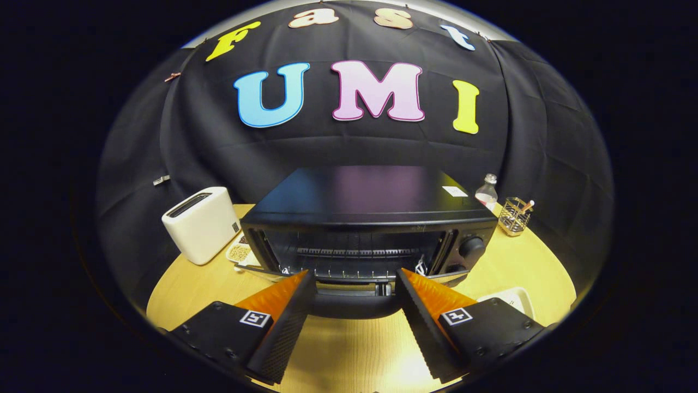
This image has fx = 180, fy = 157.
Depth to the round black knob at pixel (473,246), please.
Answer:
18.2 cm
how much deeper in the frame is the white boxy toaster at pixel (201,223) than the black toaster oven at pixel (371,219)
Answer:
12.2 cm
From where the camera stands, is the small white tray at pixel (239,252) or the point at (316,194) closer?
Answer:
the point at (316,194)
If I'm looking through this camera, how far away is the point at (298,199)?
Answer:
23.7 cm
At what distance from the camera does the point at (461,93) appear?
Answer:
54.4 cm
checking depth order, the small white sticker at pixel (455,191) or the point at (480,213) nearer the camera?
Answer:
the point at (480,213)
